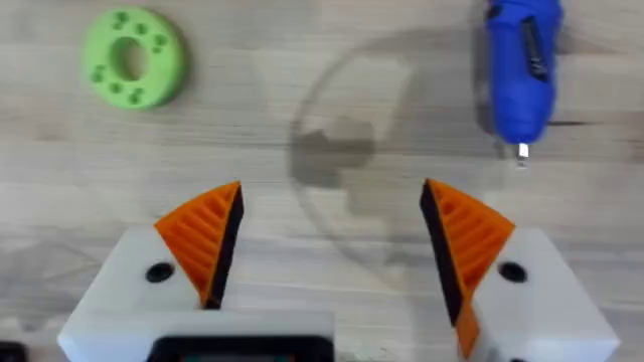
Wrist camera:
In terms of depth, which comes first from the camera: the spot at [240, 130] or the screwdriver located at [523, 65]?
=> Going with the screwdriver located at [523, 65].
